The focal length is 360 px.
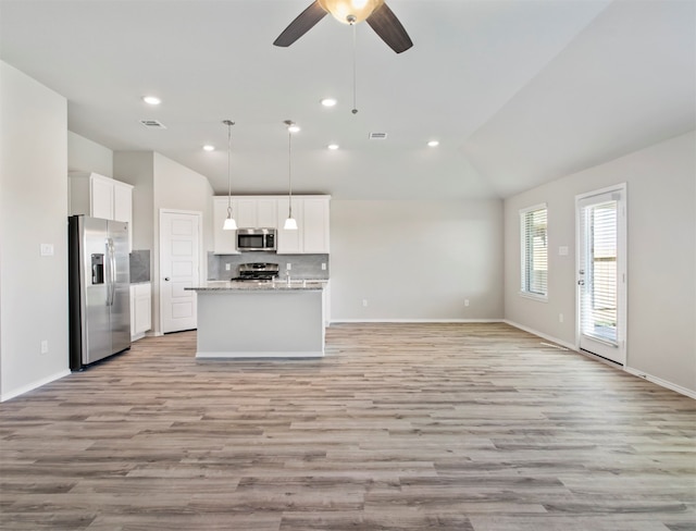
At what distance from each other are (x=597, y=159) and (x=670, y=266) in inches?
61.6

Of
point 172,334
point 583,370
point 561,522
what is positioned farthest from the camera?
point 172,334

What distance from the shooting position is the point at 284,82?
3494mm

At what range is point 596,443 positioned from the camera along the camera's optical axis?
2.45 metres

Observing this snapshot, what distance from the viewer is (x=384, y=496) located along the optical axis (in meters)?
1.92

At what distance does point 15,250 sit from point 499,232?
7.32 metres

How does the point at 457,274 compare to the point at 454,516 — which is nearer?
the point at 454,516

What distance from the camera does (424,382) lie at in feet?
12.1

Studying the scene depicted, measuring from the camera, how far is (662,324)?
3559 millimetres

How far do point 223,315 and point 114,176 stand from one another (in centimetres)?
308

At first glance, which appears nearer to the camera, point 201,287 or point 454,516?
point 454,516

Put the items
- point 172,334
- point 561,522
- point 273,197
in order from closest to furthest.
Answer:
point 561,522
point 172,334
point 273,197

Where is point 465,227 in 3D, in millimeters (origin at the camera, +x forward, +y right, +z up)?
(7211, 2396, 762)

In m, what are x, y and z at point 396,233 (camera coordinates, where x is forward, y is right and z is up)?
(7.27, 0.99, 0.66)

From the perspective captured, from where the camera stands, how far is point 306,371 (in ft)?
13.3

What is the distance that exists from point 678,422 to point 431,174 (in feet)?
16.0

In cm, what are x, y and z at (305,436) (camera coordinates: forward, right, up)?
(256, -31, -123)

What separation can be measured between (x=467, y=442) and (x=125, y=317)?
14.8 ft

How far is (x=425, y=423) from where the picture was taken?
108 inches

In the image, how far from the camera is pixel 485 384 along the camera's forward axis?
360 cm

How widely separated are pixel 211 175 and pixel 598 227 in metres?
6.17

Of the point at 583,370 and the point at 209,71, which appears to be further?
the point at 583,370

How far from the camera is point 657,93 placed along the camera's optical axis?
119 inches
